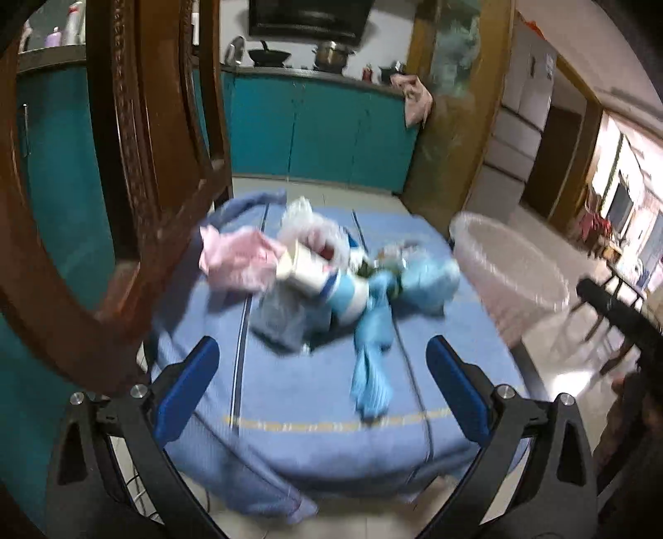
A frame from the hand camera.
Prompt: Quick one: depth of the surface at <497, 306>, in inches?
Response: 13

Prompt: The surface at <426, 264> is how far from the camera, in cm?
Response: 27

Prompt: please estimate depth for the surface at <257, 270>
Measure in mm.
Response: 289

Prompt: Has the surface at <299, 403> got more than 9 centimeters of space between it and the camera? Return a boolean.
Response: True

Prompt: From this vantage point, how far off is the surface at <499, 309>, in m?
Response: 0.33

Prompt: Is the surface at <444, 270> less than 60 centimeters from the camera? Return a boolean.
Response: True

